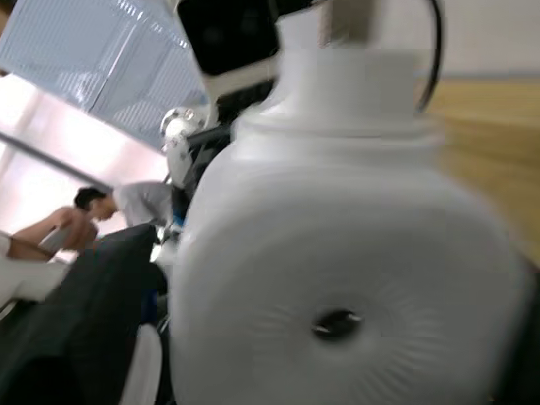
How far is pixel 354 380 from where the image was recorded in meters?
0.073

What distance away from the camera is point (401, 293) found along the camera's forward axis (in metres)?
0.067

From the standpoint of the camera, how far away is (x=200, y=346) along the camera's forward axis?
69 mm

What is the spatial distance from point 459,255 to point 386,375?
0.026 m

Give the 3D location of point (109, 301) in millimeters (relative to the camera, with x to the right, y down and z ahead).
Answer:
(-28, 18, 68)

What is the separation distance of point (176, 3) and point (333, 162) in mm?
148

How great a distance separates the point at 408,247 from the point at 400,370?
0.025 meters

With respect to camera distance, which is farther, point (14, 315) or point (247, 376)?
point (14, 315)

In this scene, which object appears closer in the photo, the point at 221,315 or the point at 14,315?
the point at 221,315

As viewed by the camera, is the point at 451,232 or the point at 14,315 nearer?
the point at 451,232

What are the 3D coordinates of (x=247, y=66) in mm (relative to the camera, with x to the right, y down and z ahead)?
(-12, -71, 202)

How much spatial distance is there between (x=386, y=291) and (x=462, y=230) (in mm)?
16

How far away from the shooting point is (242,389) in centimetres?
7.3

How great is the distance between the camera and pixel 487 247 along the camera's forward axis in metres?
0.067

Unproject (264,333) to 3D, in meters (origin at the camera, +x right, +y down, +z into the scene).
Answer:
(-0.001, 0.023, 0.069)

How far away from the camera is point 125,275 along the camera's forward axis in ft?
0.247

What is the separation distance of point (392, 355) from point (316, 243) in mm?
27

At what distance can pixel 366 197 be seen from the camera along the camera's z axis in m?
0.061

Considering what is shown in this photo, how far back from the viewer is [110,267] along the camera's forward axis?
0.073 meters

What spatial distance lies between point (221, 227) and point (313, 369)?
0.033 meters

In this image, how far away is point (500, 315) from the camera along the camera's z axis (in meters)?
0.069
